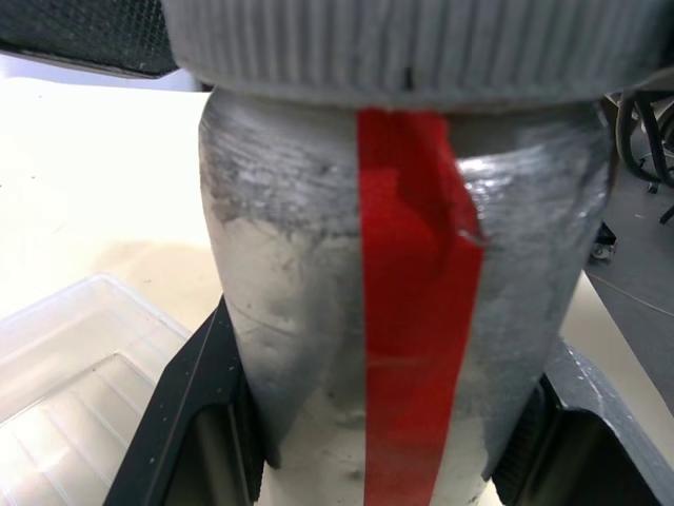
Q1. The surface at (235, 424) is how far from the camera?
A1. 6.0 cm

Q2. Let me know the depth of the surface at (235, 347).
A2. 6.7 cm

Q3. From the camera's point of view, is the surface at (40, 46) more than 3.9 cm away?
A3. yes

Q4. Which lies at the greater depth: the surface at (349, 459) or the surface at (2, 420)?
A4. the surface at (2, 420)

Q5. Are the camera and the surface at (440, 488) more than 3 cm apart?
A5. yes

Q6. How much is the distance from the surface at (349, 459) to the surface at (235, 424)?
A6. 1.7 cm

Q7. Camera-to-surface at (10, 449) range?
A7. 19.7 cm

